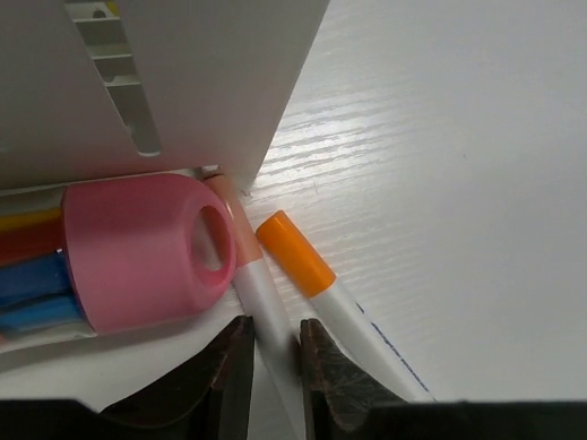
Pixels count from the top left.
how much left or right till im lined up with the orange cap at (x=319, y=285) Right 1.5 cm.
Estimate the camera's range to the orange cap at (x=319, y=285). Around 15.2 cm.
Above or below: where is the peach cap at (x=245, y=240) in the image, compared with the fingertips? Above.
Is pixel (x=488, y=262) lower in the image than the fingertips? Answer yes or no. No.
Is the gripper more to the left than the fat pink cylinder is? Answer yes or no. No.
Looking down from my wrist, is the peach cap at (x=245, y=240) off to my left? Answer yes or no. Yes.
